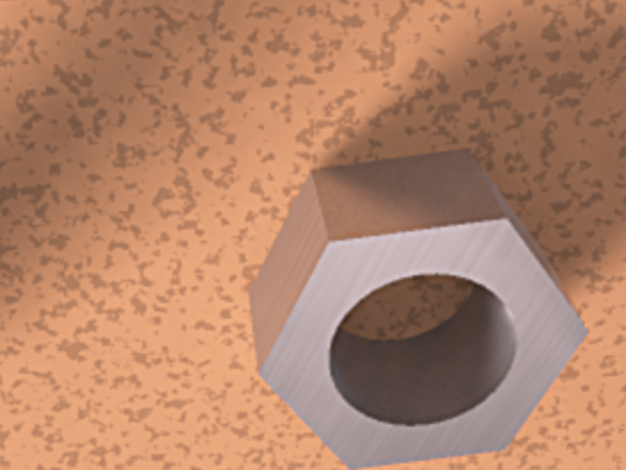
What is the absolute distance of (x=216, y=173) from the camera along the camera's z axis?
0.339ft

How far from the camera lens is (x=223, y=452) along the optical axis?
121 millimetres

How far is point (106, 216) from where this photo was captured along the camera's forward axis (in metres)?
0.104

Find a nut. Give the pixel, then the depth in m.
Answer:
(432, 370), 0.110 m

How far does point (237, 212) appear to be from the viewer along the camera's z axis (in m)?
0.106

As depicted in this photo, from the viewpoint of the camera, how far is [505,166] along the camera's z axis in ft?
0.350

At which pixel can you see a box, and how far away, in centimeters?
(413,14), 9.8 centimeters
